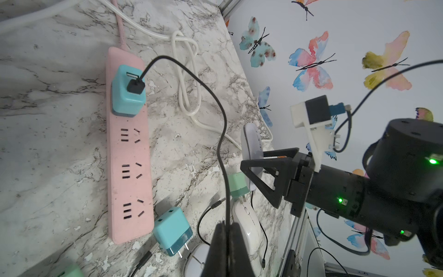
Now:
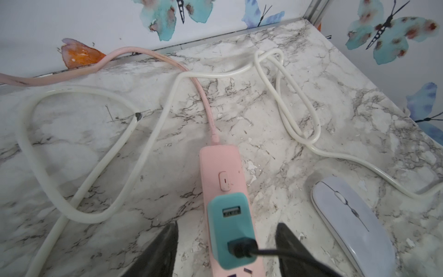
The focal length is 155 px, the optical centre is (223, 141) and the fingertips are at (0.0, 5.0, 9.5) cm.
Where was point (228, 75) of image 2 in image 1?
[146, 9]
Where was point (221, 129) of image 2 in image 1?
[131, 47]
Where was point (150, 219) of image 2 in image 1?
[45, 84]
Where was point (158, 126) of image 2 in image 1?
[58, 7]
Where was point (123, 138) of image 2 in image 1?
out of view
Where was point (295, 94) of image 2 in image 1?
[197, 55]
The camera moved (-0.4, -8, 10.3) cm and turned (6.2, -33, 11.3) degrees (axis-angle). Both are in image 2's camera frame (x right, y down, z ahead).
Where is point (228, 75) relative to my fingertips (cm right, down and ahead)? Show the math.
Same point in image 1: (146, 9)
Lens distortion: small, but non-square pixels can throw off triangulation
Depth by eye ≈ 24.8 cm
Right of the camera ≈ 0.8 cm
Down from the camera ≈ -9.8 cm
Offset = (right, down, depth) − fingertips = (0.8, -9.8, 24.8) − (0.0, 5.0, 9.5) = (0.8, -14.8, 15.3) cm
Between the fingers? no
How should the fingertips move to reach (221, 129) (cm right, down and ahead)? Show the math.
Same point in image 1: (131, 47)
Lens distortion: small, but non-square pixels can throw off triangulation
Depth by eye ≈ 21.3 cm
Right of the camera ≈ -0.3 cm
Down from the camera ≈ -1.5 cm
Offset = (right, down, depth) − fingertips = (-0.3, -1.5, 21.3) − (0.0, 5.0, 9.5) = (-0.3, -6.5, 11.8) cm
Between the fingers? no
